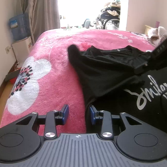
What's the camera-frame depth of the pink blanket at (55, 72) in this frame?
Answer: 0.253 meters
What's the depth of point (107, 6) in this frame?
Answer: 1.616 meters
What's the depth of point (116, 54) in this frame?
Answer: 0.336 meters
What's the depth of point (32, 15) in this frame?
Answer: 1.035 meters
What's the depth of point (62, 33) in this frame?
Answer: 0.512 meters
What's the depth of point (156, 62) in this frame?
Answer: 0.158 meters
